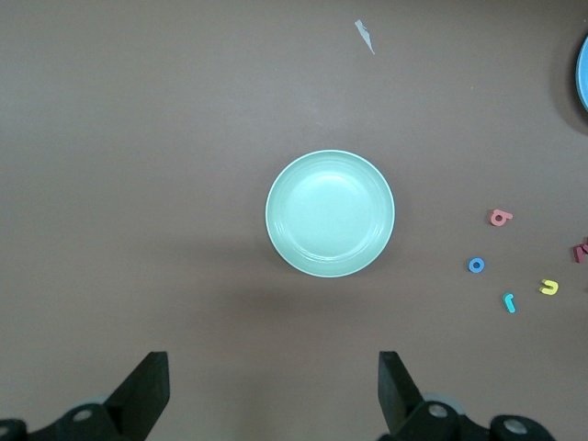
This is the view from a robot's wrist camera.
As shown by the wrist cam, the gripper reaches the green plate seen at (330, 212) in aim by moving up.
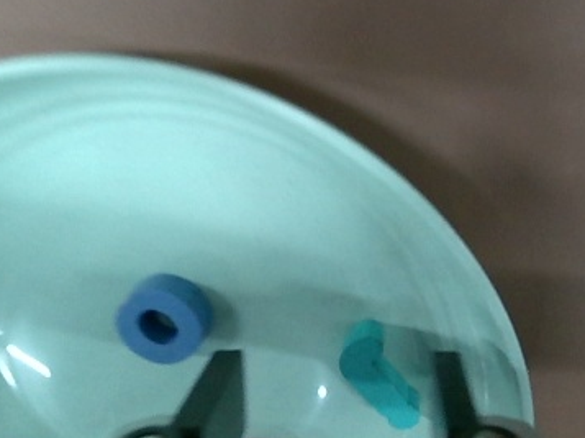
As shown by the wrist cam, the gripper reaches the green plate seen at (43, 169) in aim by moving up.
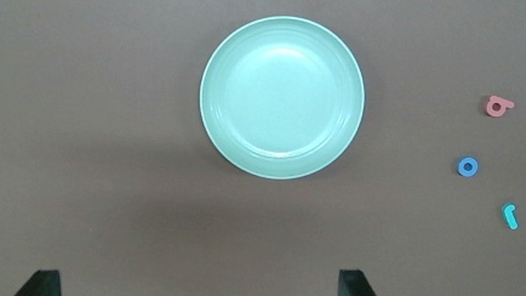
As shown by the wrist cam, the gripper reaches the green plate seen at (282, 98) in aim by moving up.
